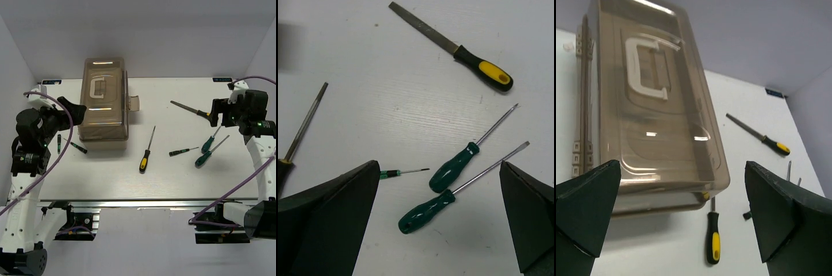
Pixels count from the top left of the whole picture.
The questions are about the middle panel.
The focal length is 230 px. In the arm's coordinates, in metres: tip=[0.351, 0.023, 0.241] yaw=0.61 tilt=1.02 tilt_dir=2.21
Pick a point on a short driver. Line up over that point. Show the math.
Short driver: at (402, 172)
Spot straight below the gripper: (450, 168)
Gap right in the image ≈ -0.081 m
Gap up in the image ≈ -0.007 m
Image right, in the arm's axes = (cos(yaw), sin(yaw)) = (cos(0.61), sin(0.61)) = (0.820, 0.573)
Image up, in the arm's axes = (-sin(yaw), cos(yaw)) = (-0.573, 0.820)
Move = gap right · image right + gap up · image up = -0.081 · (0.820, 0.573) + (-0.007) · (-0.573, 0.820) = (-0.062, -0.052) m
Target = tip + move = (0.351, 0.023) + (-0.062, -0.052) = (0.289, -0.029) m
Length of the move = √((-0.062)² + (-0.052)²) = 0.081 m
Lined up to begin with (within 0.02 m)? 0.081 ≥ 0.02, so no
